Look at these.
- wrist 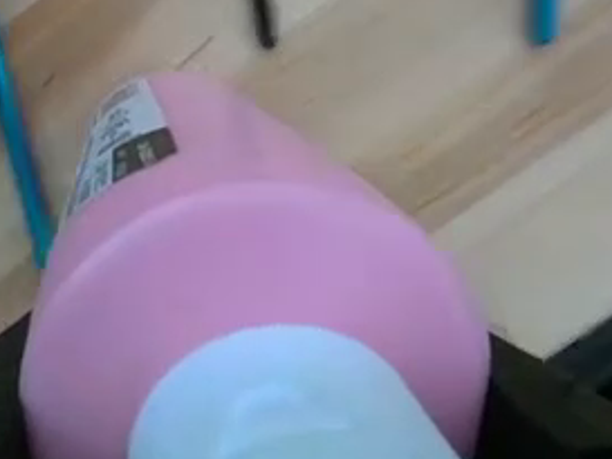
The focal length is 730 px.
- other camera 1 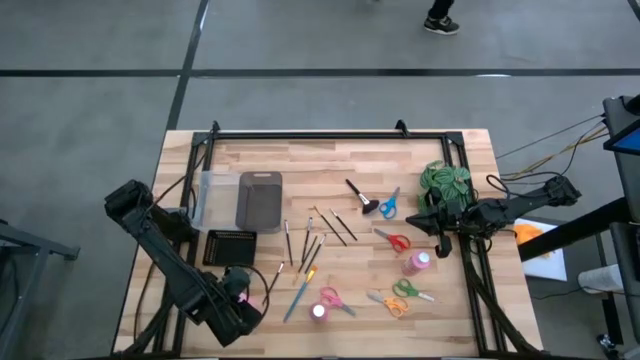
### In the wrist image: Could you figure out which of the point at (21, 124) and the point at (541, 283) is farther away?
The point at (541, 283)

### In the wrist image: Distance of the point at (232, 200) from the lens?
Around 70 mm

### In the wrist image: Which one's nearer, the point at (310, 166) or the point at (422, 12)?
The point at (310, 166)

